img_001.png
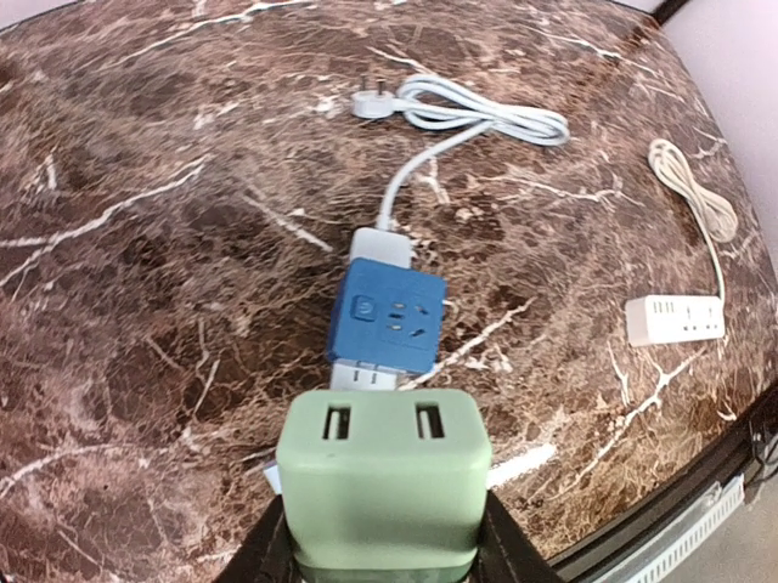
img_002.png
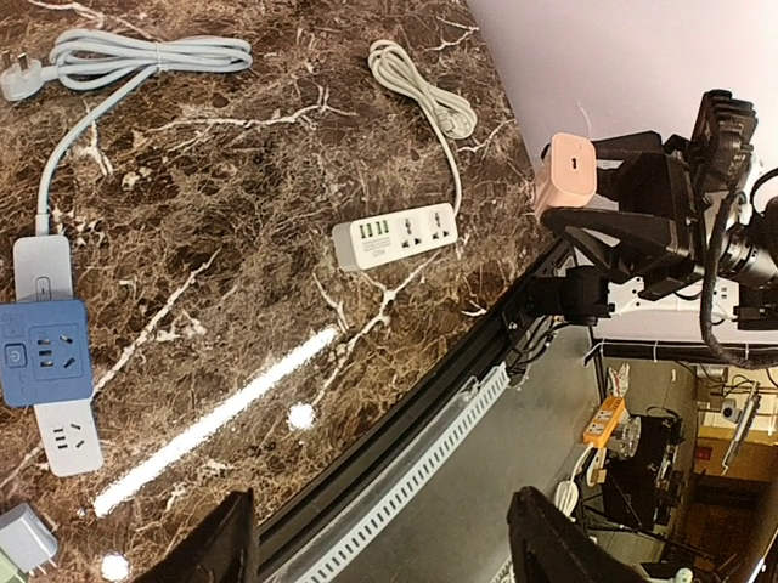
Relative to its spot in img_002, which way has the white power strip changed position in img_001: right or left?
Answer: right
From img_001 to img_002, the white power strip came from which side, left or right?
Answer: right
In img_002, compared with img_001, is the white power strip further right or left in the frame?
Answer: left
